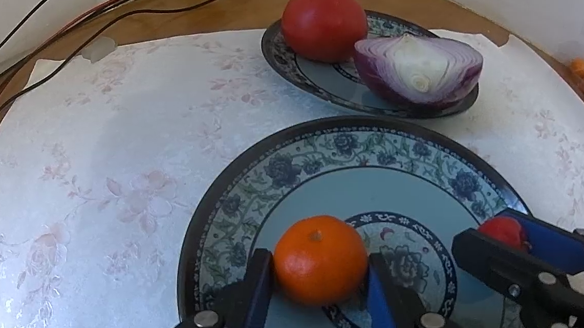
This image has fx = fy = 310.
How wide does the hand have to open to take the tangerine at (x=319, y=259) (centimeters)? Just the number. 3.4
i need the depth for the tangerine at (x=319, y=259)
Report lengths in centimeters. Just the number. 10.4
